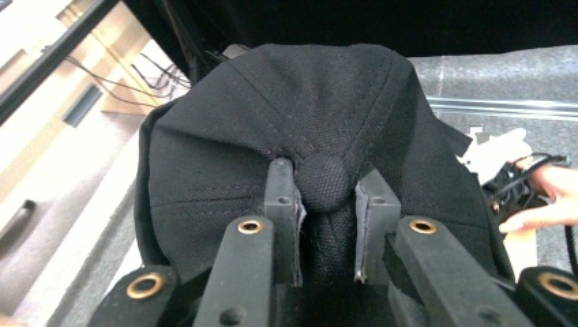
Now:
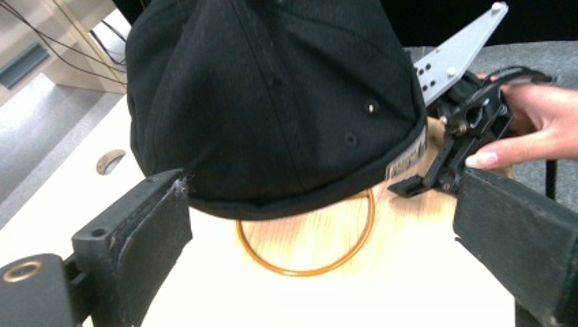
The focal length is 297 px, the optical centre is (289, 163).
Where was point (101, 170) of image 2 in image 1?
hidden
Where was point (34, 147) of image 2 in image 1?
[92, 172]
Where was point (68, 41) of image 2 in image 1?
[115, 77]
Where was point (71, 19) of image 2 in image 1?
[117, 58]
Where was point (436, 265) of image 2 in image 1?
hidden
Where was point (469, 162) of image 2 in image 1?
[501, 228]
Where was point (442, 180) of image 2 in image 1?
hidden
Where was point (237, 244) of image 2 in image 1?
hidden
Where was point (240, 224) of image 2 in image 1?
hidden
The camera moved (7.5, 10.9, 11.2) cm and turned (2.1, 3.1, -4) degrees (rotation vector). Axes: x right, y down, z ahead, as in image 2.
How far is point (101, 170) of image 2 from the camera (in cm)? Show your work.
In image 1: hidden, so can't triangulate
Estimated depth ≈ 43.1 cm
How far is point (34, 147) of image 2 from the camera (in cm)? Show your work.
In image 1: (92, 172)
Lens distortion: small
With the camera's turn undone = (92, 172) rotated by (-2.1, -3.1, 4) degrees = (67, 169)
Parallax in x = 67 − 34 = 33 px
Pixels from centre = 67 − 289 = -222 px
Depth = (focal length × move right − pixels from centre × move ahead) / parallax = (297 × 7.5 − (-222) × 11.2) / 33 = (2227.5 − (-2486.4)) / 33 = 4713.9 / 33 = 142.8 cm
